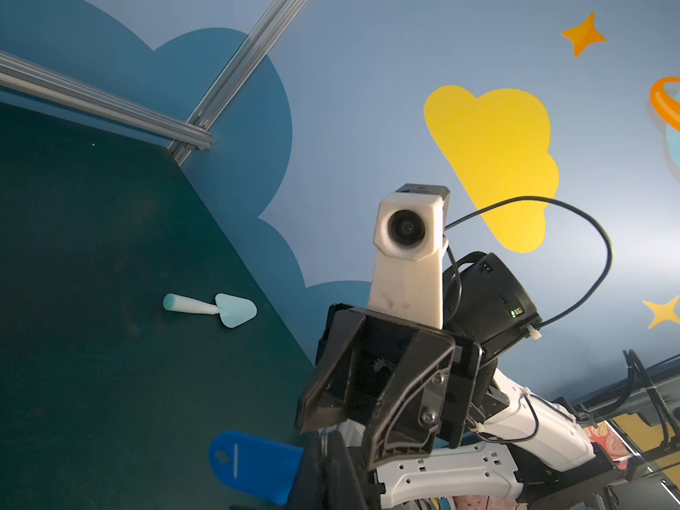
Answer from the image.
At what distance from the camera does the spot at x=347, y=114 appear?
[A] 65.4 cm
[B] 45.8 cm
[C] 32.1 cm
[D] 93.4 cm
A
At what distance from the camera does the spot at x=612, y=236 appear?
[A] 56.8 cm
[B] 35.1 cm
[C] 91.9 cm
A
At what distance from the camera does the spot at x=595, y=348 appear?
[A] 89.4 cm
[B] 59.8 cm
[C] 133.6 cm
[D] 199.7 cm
B
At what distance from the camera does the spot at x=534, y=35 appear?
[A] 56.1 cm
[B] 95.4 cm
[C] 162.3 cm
A
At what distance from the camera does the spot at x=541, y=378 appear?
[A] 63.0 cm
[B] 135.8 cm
A
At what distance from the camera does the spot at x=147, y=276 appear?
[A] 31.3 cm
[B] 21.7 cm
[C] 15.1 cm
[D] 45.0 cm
D
